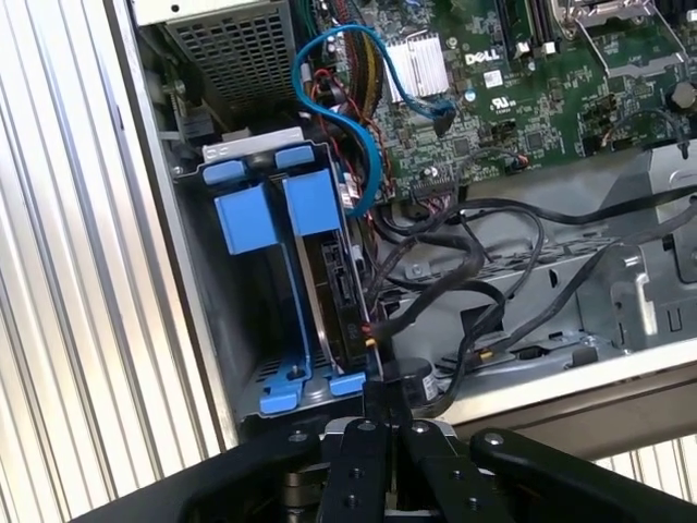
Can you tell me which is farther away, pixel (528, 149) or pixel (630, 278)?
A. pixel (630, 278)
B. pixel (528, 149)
B.
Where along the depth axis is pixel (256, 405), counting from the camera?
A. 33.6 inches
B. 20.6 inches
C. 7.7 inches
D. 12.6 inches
C.
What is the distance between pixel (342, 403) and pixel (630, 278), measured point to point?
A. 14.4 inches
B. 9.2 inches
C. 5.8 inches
C.
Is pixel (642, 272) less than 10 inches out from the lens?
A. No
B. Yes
B.
